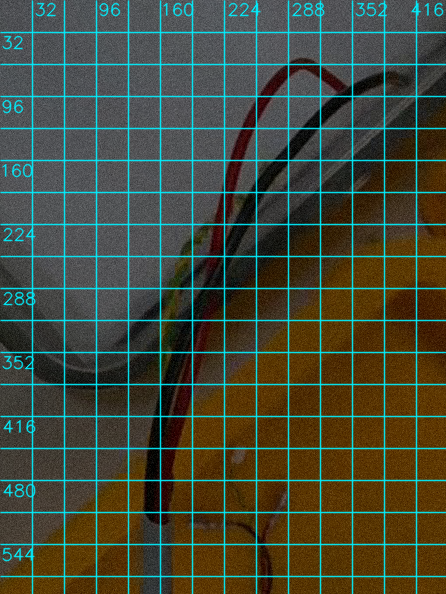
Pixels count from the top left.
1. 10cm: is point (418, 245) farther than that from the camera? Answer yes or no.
yes
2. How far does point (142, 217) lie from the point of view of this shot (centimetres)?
28.4cm
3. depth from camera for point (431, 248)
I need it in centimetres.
22.5cm
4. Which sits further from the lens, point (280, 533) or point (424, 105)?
point (280, 533)
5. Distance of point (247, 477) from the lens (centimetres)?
30.6cm
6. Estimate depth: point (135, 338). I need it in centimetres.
27.8cm
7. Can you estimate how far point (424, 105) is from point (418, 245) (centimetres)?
6.0cm
